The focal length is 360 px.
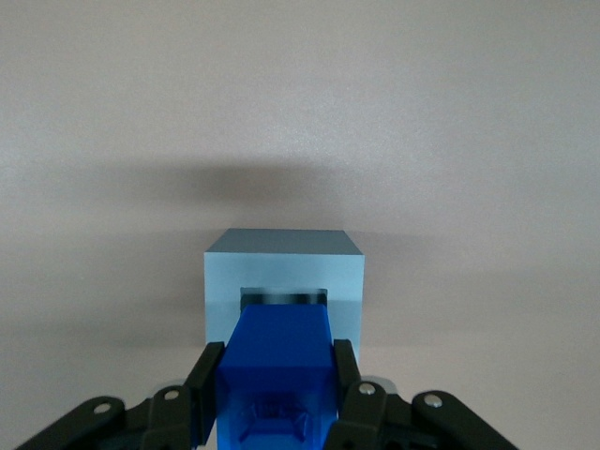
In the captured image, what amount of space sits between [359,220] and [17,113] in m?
0.265

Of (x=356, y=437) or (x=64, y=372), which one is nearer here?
(x=356, y=437)

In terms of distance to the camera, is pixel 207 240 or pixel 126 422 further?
pixel 207 240

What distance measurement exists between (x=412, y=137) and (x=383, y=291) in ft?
0.402

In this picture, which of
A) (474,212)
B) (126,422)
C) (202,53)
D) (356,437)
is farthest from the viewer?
(474,212)

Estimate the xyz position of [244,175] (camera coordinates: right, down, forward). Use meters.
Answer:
(-0.045, -0.038, 0.274)

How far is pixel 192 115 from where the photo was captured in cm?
26.6

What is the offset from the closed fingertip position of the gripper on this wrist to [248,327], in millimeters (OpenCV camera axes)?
(-16, -7, 10)

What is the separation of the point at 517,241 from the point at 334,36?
0.215 m

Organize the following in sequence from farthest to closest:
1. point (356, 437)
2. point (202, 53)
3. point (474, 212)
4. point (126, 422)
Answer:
point (474, 212) → point (202, 53) → point (126, 422) → point (356, 437)

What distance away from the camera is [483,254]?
0.949ft

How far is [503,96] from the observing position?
0.894 ft

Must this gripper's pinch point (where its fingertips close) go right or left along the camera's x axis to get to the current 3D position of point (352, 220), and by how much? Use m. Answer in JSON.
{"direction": "right", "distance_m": 0.048}

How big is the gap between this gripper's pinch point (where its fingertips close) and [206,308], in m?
0.070

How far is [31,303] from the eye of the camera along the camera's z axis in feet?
0.924

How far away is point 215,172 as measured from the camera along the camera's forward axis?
0.894ft

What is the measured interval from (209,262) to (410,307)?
172mm

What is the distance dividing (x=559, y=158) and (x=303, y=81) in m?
0.209

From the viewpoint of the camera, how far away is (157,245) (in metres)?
0.279

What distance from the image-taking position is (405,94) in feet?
0.884

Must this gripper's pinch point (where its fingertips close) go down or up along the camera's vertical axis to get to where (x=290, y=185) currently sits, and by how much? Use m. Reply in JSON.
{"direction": "up", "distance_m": 0.084}

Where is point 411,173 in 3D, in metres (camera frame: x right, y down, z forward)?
(0.082, -0.040, 0.278)

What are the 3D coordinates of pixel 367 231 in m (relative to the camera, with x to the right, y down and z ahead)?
(0.049, 0.004, 0.283)

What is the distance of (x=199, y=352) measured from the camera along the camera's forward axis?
293 millimetres

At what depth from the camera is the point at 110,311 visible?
0.935ft

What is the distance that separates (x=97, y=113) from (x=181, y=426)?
9.83 inches

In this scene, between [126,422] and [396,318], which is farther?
[396,318]
